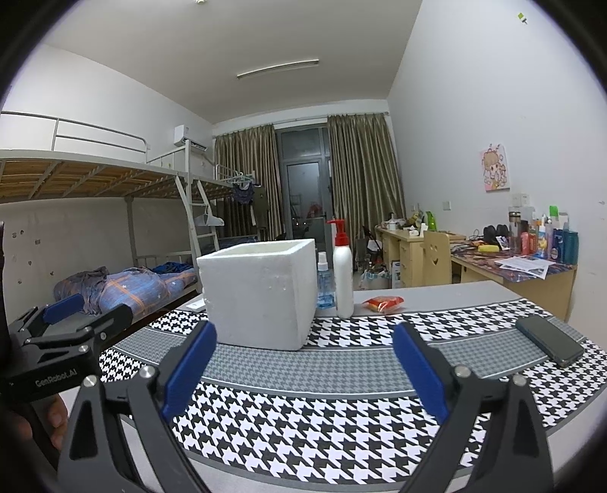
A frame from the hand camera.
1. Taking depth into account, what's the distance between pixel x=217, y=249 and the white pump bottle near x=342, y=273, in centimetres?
The actual distance between pixel x=217, y=249 and the white pump bottle near x=342, y=273 is close to 202.3 cm.
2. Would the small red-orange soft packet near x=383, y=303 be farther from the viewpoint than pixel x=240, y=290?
yes
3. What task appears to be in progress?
Hand-held grippers appear to be positioned to handle the items on the table, though the exact task is unclear.
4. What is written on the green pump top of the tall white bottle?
The pump top is red, not green.
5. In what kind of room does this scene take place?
A dormitory-style bedroom
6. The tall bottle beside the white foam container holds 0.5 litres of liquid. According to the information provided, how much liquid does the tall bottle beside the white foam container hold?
0.5 litres
